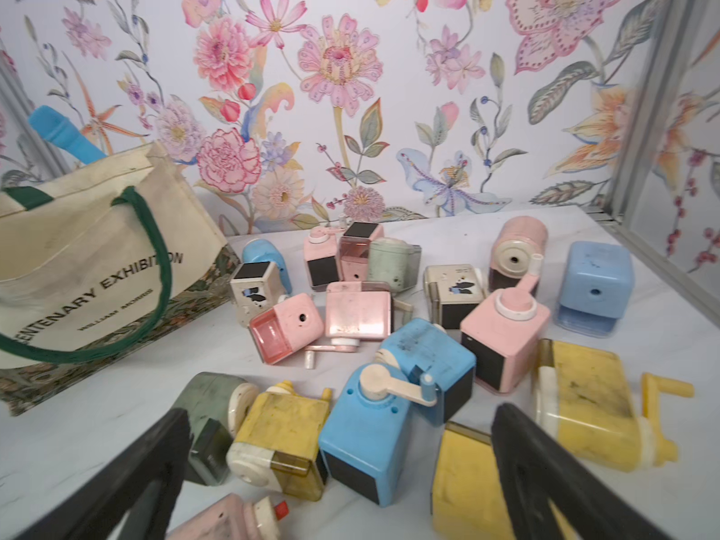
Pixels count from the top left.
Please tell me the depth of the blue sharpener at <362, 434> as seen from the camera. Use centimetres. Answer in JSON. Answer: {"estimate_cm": 23.7}
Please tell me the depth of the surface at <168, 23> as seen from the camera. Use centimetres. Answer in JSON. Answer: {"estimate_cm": 51.0}
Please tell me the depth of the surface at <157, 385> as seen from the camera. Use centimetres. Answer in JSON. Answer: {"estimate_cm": 37.8}
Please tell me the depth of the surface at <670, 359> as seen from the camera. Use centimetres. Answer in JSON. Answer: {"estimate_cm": 32.0}
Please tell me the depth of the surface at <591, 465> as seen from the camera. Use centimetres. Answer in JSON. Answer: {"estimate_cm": 25.9}
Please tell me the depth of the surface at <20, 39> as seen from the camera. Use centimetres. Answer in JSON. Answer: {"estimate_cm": 54.7}
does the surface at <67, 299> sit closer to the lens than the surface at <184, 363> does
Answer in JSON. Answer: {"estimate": true}
